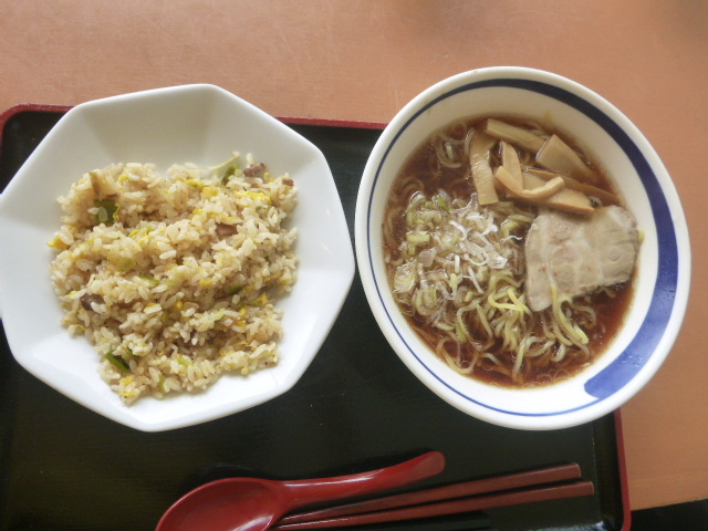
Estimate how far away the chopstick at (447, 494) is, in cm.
32.9
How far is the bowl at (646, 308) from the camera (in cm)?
32.5
